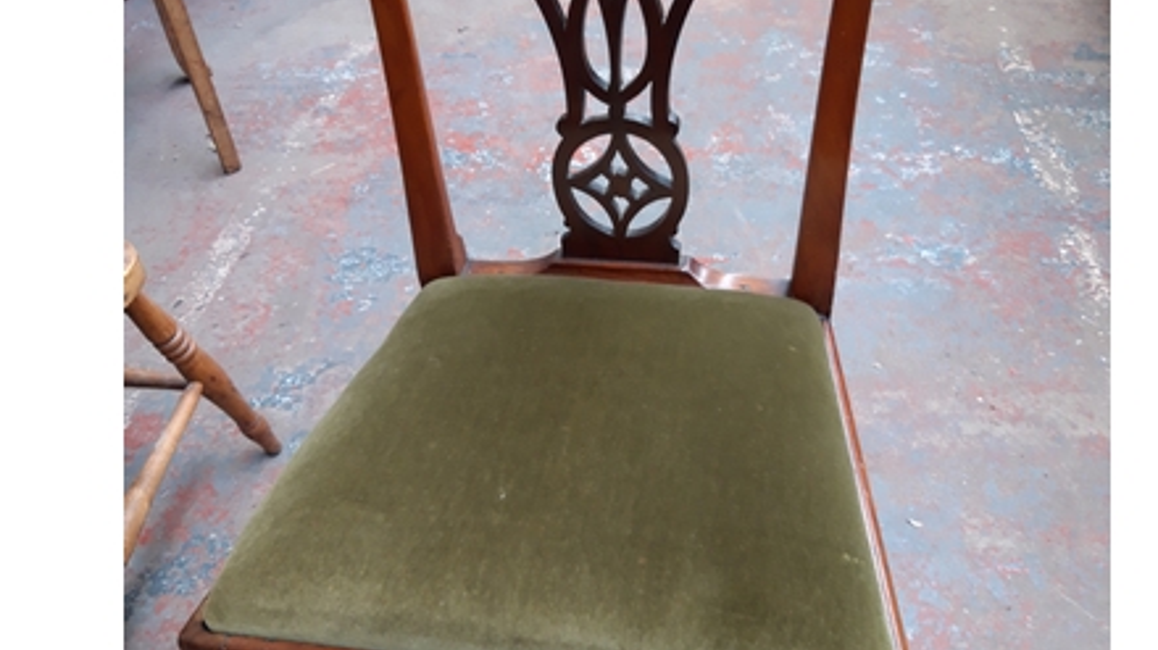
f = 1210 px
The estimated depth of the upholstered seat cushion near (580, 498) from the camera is 35.7 in.
